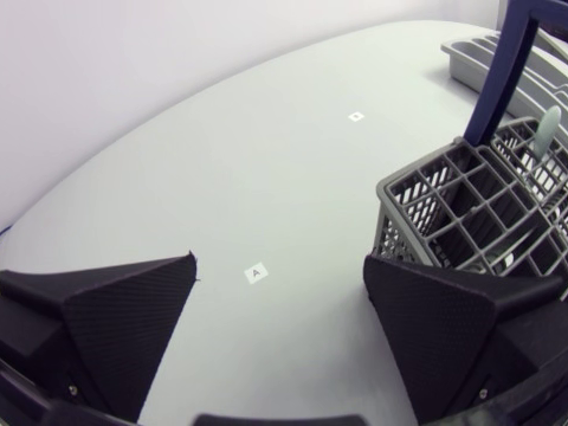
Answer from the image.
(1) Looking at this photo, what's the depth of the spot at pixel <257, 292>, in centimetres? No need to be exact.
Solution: 22cm.
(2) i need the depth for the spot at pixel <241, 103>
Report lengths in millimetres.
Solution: 392mm.
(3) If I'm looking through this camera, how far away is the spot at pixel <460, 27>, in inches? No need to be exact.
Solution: 19in.
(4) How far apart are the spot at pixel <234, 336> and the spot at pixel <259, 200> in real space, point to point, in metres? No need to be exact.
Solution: 0.14m.
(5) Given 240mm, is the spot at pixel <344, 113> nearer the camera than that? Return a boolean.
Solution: False
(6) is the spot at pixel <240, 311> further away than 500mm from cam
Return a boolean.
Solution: False
